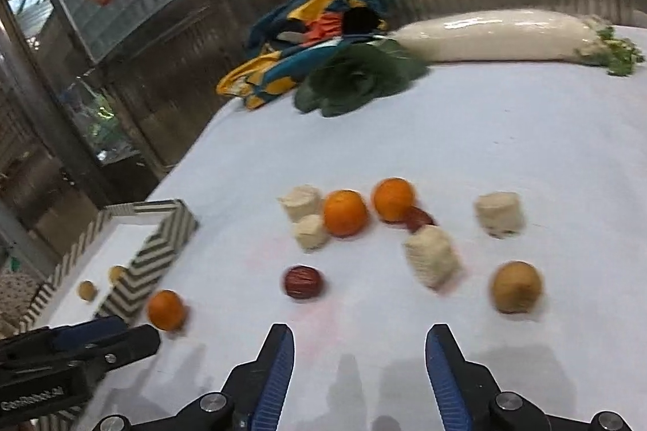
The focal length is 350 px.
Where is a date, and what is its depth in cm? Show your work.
Position in the image: (303, 282)
Endpoints: (281, 283), (324, 283)
Apparent size = 324 - 281 = 43 px
Real size ~ 2.9 cm
Depth = focal length * real size / apparent size = 350 * 2.9 / 43 = 23.6 cm
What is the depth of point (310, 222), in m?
0.26
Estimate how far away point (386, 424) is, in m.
0.16
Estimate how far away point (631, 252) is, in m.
0.17
